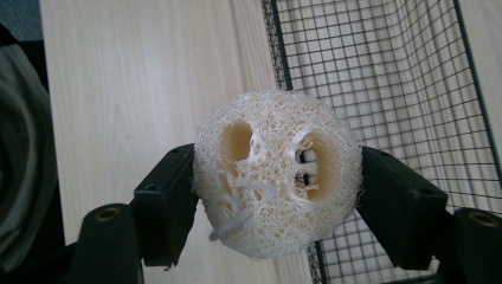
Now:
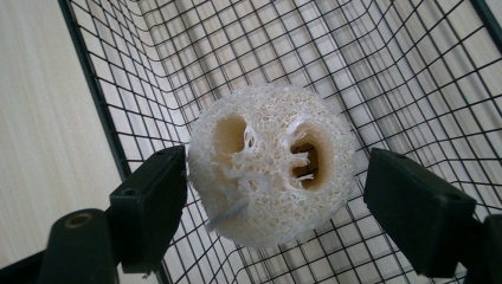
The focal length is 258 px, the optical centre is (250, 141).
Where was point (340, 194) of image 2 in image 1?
moved
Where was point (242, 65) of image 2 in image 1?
[332, 100]
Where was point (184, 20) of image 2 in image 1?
[300, 58]
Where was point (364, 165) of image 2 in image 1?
hidden
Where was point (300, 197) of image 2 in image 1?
moved
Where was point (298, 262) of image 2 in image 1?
[340, 232]
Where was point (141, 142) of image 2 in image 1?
hidden
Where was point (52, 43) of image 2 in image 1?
[198, 42]
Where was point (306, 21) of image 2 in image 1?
[378, 85]
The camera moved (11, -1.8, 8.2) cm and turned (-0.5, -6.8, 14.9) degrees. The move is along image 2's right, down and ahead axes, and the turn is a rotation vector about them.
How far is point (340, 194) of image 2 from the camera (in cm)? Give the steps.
Match in image 1: it moved, so can't triangulate
Estimated depth ≈ 9.1 cm
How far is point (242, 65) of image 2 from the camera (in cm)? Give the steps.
Match in image 1: (332, 100)
Lens distortion: small
Corrected for the turn = (332, 100) rotated by (0.5, 6.8, -14.9) degrees = (353, 71)
Shift in x = 353 - 242 = 111 px
Pixels from centre = 353 - 250 = 103 px
Depth = (focal length × move right - pixels from centre × move ahead) / shift = (258 × 11 - 103 × 8.2) / 111 = (2838 - 844.6) / 111 = 1993.4 / 111 = 18.0 cm
